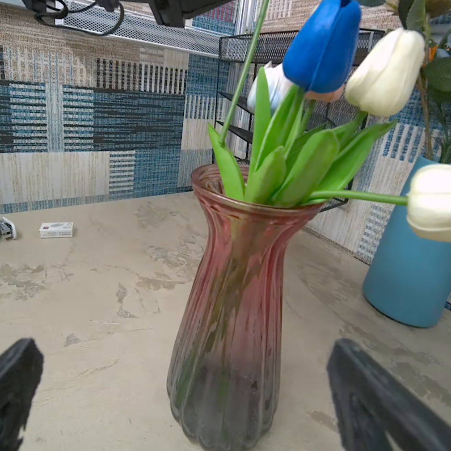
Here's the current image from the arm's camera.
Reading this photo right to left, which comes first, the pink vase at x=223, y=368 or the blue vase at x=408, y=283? the blue vase
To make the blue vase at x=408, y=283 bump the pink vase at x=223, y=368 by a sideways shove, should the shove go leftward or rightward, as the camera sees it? leftward
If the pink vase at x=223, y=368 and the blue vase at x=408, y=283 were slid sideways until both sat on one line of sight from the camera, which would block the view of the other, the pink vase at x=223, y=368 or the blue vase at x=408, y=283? the pink vase
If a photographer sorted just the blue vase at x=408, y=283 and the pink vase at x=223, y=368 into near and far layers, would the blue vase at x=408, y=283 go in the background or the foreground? the background
